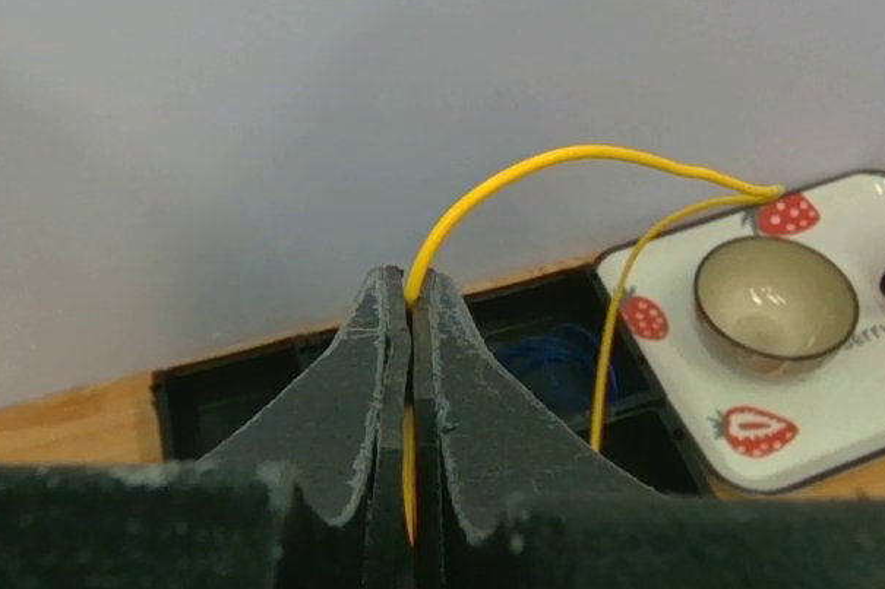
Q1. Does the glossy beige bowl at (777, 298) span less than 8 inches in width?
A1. Yes.

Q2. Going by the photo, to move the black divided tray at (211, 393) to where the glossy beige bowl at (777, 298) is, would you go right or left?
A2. Right.

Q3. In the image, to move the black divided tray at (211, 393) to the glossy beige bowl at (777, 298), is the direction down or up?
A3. Up.

